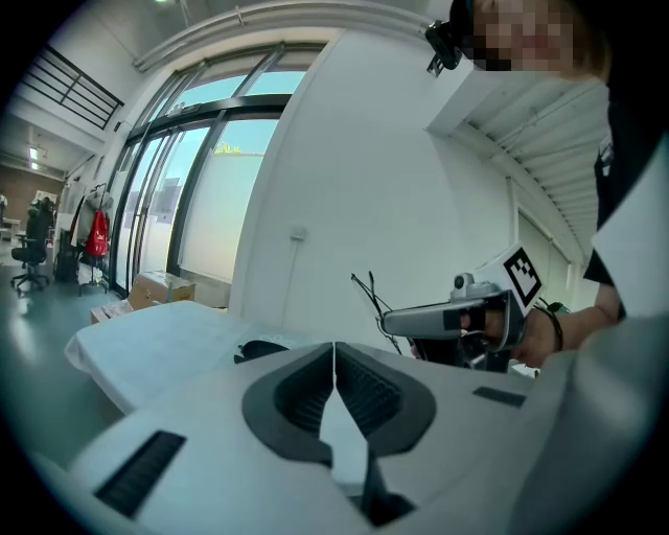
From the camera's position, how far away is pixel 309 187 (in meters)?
0.961

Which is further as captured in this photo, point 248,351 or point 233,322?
point 233,322

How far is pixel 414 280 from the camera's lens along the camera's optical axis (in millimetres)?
991

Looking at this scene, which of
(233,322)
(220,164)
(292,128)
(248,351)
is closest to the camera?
(248,351)

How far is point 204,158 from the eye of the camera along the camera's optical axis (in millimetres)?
1201

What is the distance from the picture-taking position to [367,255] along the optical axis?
978 millimetres

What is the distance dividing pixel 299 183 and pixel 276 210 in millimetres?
236

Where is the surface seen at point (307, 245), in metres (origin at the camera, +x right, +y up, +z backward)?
(-0.167, 0.133, -0.965)

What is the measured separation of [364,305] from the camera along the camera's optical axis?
97.8 centimetres

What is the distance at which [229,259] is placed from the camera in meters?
1.292

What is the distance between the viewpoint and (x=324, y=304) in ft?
3.181

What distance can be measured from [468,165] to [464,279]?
162.3 cm

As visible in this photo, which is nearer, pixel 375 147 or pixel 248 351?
pixel 248 351

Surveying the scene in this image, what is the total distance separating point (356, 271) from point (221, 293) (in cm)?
148.4

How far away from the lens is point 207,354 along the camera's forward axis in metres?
0.369

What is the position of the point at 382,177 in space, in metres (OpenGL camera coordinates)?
(0.326, 0.616, -0.978)

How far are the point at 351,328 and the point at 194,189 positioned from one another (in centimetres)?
199.6

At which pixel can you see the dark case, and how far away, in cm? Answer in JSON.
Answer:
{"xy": [261, 350], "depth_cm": 45.7}
